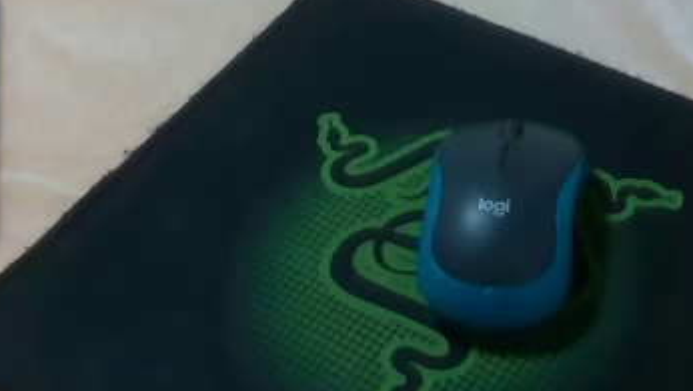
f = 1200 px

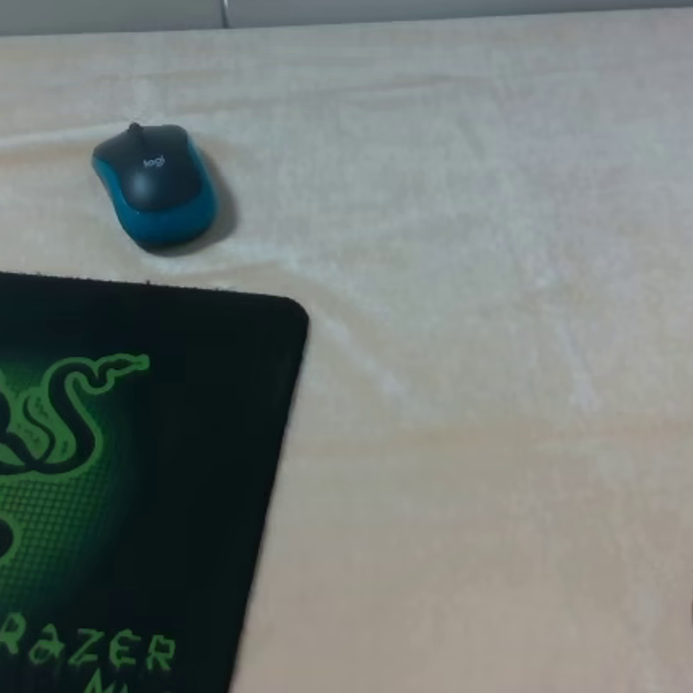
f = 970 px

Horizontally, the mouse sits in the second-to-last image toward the right.
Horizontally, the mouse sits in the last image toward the left.
